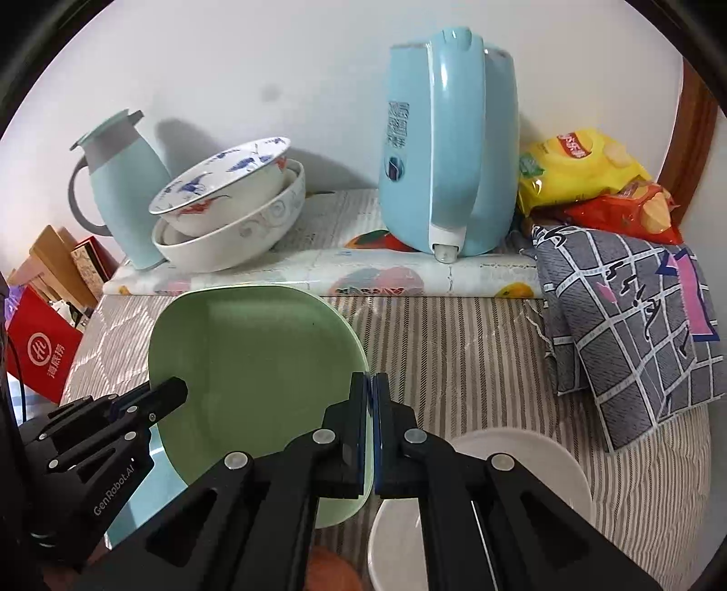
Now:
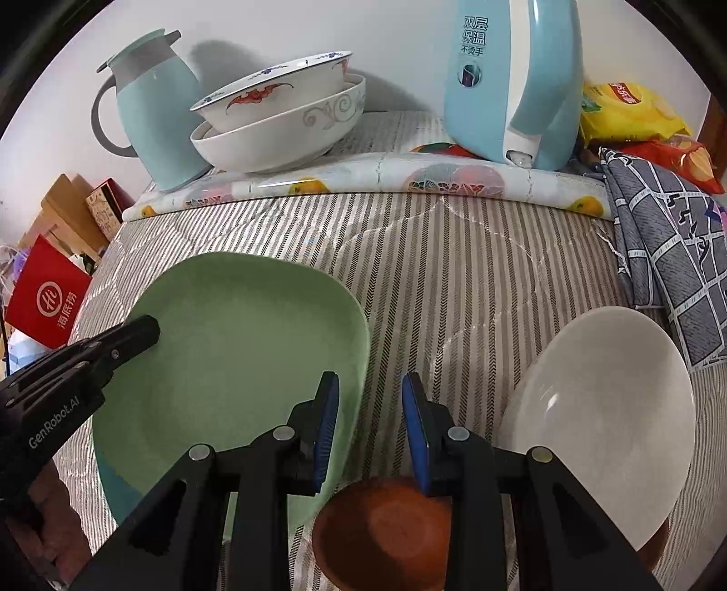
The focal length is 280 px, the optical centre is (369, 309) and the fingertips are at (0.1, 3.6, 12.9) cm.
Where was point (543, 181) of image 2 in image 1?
[465, 275]
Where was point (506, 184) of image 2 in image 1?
[425, 284]
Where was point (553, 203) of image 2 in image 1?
[478, 294]
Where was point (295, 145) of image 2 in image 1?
[236, 252]
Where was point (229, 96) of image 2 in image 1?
[176, 209]
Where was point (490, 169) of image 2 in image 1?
[409, 270]
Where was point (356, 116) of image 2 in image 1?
[294, 215]
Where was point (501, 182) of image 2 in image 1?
[421, 282]
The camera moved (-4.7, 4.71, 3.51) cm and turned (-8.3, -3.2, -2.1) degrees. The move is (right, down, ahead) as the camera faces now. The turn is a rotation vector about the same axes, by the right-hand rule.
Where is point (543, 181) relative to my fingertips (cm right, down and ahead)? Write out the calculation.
In image 1: (465, 275)
Lens distortion: too large to triangulate
Depth by eye ≈ 17.7 cm
Right of the camera ≈ 14.0 cm
Down from the camera ≈ -10.3 cm
Offset = (right, down, depth) - fingertips = (14.0, -10.3, 17.7) - (0.1, 3.6, 12.9) = (13.9, -13.9, 4.8) cm
Between the fingers? no
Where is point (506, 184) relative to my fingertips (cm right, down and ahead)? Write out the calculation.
In image 1: (425, 284)
Lens distortion: too large to triangulate
Depth by eye ≈ 18.6 cm
Right of the camera ≈ 10.8 cm
Down from the camera ≈ -9.9 cm
Offset = (right, down, depth) - fingertips = (10.8, -9.9, 18.6) - (0.1, 3.6, 12.9) = (10.7, -13.5, 5.7) cm
Between the fingers? no
